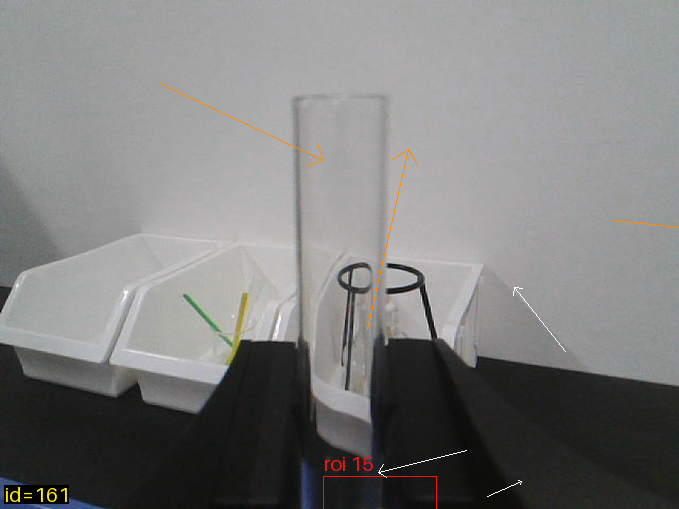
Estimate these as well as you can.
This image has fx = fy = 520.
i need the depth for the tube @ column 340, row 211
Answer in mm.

105 millimeters

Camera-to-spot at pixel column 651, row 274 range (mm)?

533 millimeters

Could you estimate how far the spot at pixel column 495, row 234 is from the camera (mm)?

577 millimeters

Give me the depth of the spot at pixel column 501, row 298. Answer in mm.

593 millimeters

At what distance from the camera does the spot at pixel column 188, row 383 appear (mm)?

491 millimeters

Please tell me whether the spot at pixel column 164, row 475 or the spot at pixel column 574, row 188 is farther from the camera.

the spot at pixel column 574, row 188

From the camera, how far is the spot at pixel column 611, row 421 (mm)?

493 millimeters

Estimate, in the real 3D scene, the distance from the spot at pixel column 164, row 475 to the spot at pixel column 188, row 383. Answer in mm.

448 millimeters

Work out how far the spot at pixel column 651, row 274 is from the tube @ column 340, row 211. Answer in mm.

530 millimeters

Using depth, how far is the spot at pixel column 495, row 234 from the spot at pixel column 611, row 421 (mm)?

209 millimeters

